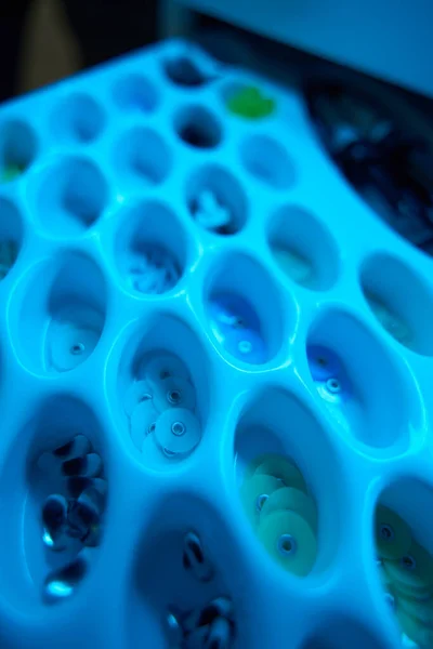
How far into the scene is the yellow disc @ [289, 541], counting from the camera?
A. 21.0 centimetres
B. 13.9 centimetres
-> B
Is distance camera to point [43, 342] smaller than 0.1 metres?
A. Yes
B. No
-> B
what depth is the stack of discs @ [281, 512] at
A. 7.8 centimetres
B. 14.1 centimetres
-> B
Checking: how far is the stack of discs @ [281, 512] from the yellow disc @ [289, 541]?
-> 0.5 centimetres
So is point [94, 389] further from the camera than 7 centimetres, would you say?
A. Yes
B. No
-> A
